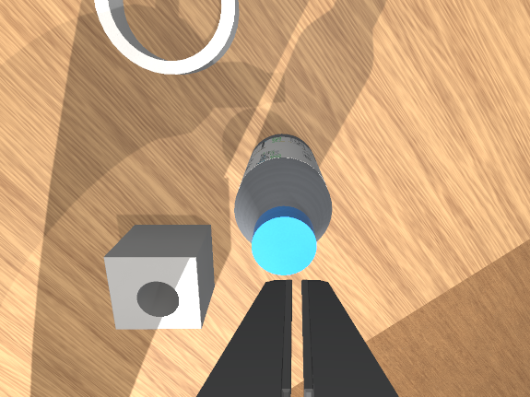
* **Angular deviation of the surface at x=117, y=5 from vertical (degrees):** 0
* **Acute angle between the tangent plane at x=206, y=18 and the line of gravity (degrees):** 90
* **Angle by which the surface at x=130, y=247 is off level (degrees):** 90
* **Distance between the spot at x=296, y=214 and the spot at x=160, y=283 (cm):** 20
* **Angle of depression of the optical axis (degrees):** 69
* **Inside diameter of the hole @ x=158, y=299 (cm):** 3
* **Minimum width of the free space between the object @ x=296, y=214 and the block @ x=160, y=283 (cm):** 6
